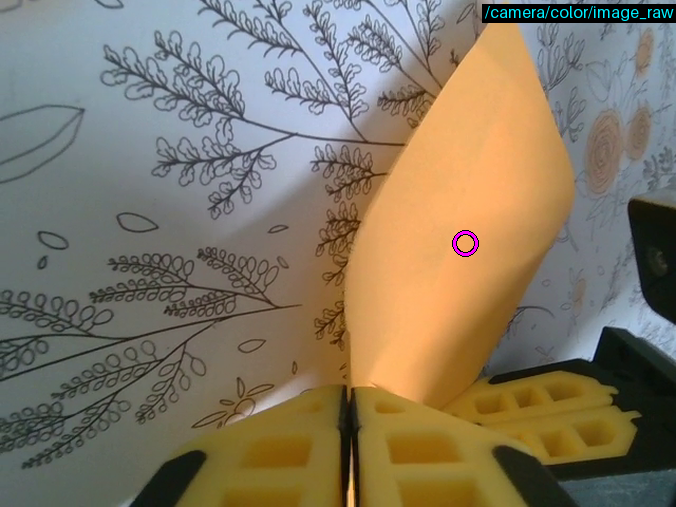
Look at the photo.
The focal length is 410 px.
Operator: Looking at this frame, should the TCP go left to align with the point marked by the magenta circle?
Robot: no
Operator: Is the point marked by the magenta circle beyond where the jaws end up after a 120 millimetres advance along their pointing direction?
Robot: no
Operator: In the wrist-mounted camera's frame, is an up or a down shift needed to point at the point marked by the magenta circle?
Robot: up
